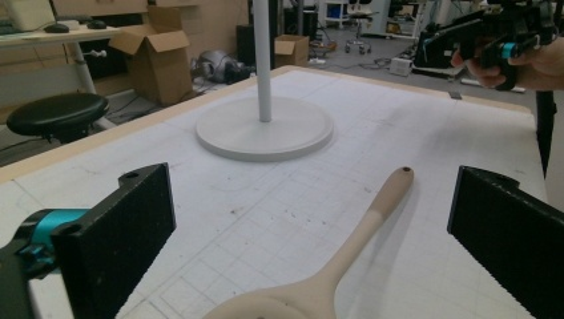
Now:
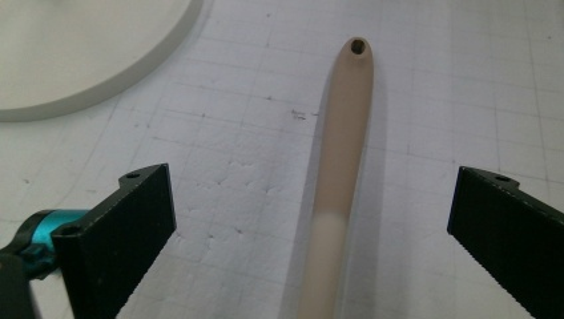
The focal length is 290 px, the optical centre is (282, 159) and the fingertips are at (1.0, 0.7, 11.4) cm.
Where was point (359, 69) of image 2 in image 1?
[405, 176]
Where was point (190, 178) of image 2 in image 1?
[305, 197]
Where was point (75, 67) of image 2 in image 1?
[265, 145]
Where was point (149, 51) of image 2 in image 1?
[301, 148]
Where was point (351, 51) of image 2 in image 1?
[403, 170]
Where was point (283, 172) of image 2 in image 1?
[354, 208]
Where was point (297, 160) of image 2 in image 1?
[362, 205]
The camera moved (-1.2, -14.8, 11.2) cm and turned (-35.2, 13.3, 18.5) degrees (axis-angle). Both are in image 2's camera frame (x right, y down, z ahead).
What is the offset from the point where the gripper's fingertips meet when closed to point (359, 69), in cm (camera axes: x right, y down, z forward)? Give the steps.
In image 1: (405, 176)
Lens distortion: small
Without the rotation = (405, 176) rotated by (35.2, -13.3, -18.5) degrees = (315, -50)
Parallax in y = -50 − 69 = -119 px
Pixels from centre = -50 − 159 = -209 px
Depth = (focal length × move down − pixels from centre × move ahead) / parallax = (290 × (-14.8) − (-209) × 11.2) / (-119) = (-4292 − (-2340.8)) / (-119) = -1951.2 / (-119) = 16.4 cm
Right of the camera = (x − centre x) × depth / focal length = (359 − 282) × 16.4 / 290 = 4.4 cm
Down from the camera = (y − centre y) × depth / focal length = (69 − 159) × 16.4 / 290 = -5.1 cm
From the fingertips = (right, down, depth) − fingertips = (4.4, -5.1, 16.4) − (1.0, 0.7, 11.4) = (3.4, -5.8, 5.0) cm
If I closed now, would that point be between the fingertips? no
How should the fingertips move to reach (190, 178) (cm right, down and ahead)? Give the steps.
In image 1: (305, 197)
Lens distortion: small
Without the rotation = (305, 197) rotated by (35.2, -13.3, -18.5) degrees = (215, 10)
Parallax in y = 10 − 178 = -168 px
Pixels from centre = 10 − 159 = -149 px
Depth = (focal length × move down − pixels from centre × move ahead) / parallax = (290 × (-14.8) − (-149) × 11.2) / (-168) = (-4292 − (-1668.8)) / (-168) = -2623.2 / (-168) = 15.6 cm
Right of the camera = (x − centre x) × depth / focal length = (190 − 282) × 15.6 / 290 = -4.9 cm
Down from the camera = (y − centre y) × depth / focal length = (178 − 159) × 15.6 / 290 = 1.0 cm
From the fingertips = (right, down, depth) − fingertips = (-4.9, 1.0, 15.6) − (1.0, 0.7, 11.4) = (-5.9, 0.3, 4.2) cm
If I closed now, would that point be between the fingertips? no
